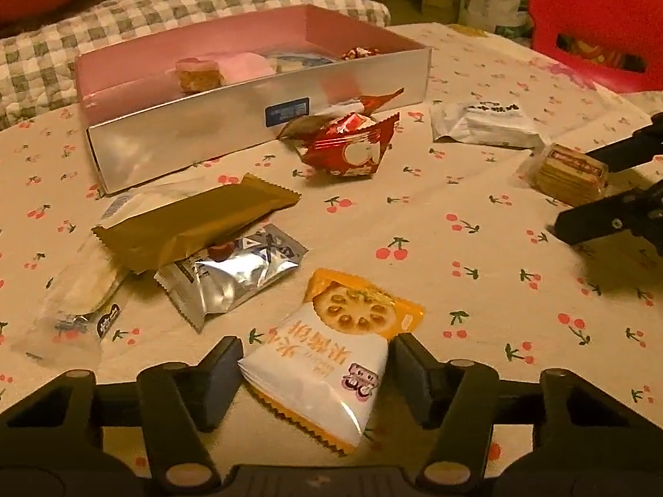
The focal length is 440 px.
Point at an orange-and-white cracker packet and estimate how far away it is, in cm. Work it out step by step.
Location: (336, 354)
Endpoints: (275, 328), (381, 379)
Span in pixels = sqrt((381 - 275)^2 + (379 - 328)^2) = 118 px
Physical span ≈ 4.1 cm
Distance = focal length * physical span / span in pixels = 440 * 4.1 / 118 = 15.3 cm
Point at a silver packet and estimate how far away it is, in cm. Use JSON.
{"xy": [233, 274], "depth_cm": 18.1}
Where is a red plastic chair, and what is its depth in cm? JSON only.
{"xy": [610, 9], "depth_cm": 49.5}
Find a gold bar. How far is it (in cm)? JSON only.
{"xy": [197, 221], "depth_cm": 19.4}
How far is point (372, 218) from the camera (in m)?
0.222
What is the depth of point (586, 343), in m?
0.157
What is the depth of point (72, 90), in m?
0.366
